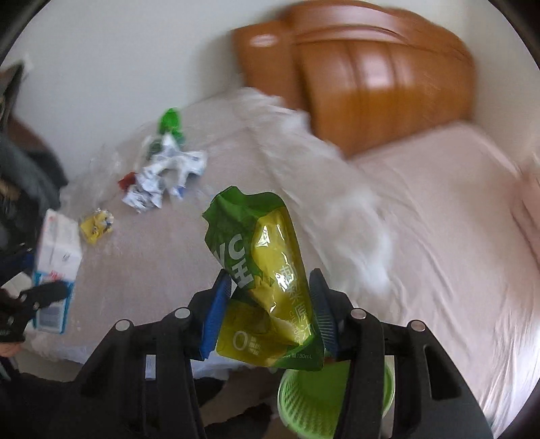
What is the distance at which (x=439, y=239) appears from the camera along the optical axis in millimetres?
478

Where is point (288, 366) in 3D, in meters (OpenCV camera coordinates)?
(0.011, 0.082, 0.098)

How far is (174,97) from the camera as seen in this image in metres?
0.48

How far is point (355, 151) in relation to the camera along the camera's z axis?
0.67 m

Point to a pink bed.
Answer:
(456,236)

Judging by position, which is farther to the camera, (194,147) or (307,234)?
(194,147)

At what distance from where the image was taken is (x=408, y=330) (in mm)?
57

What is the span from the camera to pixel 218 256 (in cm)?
10.8

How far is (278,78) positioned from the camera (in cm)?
44.8

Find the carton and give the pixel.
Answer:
(56, 243)

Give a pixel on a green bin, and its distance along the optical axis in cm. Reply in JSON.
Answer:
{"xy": [314, 395], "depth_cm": 48.9}

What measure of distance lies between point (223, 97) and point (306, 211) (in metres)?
0.45

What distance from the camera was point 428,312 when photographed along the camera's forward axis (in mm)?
384

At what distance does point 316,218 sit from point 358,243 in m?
0.06

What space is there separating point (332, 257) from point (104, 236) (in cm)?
37.2

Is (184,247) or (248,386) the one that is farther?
(248,386)

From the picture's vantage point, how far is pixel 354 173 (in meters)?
0.24

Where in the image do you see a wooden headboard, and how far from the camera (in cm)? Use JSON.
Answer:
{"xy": [371, 74], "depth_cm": 46.7}

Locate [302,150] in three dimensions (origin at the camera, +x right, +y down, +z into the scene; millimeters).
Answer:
(48, -105, 289)

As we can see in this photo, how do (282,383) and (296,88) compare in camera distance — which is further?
(296,88)

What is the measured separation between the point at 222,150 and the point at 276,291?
0.30 m
